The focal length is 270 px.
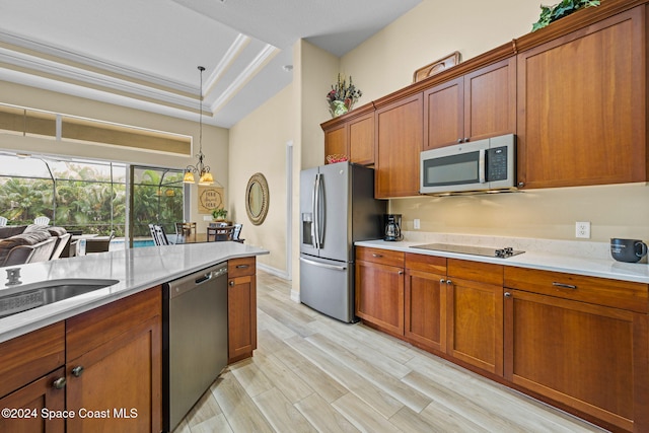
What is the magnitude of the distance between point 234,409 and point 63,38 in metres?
5.54

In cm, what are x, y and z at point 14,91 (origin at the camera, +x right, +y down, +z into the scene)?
(-535, -216, 462)

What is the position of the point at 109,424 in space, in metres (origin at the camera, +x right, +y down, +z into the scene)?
(-0.86, 0.83, 1.07)

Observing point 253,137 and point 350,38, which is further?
point 253,137

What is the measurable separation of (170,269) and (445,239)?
2.41m

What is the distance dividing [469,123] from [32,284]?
2889 millimetres

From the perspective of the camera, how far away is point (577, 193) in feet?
6.38

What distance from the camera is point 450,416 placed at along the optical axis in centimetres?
159

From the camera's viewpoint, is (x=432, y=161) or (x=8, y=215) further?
(x=8, y=215)

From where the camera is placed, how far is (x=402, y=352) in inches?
91.6

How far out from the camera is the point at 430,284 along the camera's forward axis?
2.24 meters

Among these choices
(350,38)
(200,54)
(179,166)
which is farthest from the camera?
(179,166)

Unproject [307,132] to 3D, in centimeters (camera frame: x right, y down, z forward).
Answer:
(-23, -114, 361)

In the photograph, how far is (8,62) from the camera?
4.21m

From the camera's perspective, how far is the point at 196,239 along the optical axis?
420 centimetres

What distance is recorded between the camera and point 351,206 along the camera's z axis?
2881mm

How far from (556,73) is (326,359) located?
269 centimetres

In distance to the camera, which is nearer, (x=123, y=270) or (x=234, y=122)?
(x=123, y=270)

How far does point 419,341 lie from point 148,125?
675cm

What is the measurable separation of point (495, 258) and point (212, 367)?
6.79ft

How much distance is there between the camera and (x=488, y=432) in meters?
1.46

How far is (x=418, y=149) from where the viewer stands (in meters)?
2.62

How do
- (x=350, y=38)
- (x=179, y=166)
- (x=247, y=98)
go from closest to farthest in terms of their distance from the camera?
(x=350, y=38)
(x=247, y=98)
(x=179, y=166)
